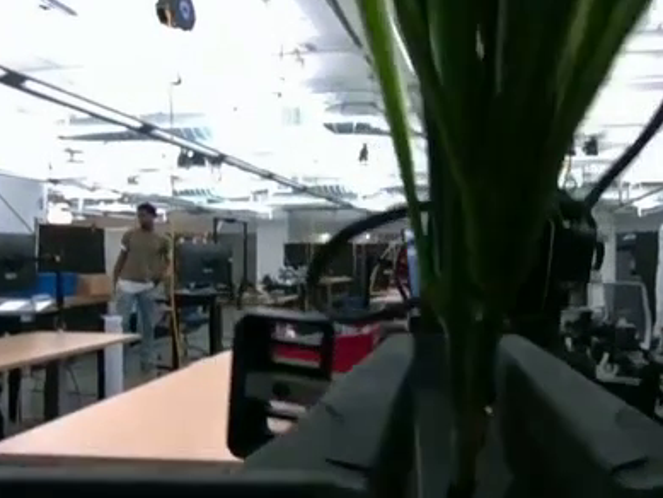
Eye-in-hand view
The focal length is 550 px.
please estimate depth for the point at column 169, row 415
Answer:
About 187.0 cm.
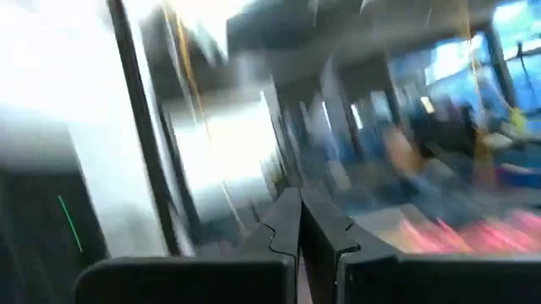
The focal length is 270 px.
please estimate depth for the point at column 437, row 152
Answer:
About 254.0 cm.
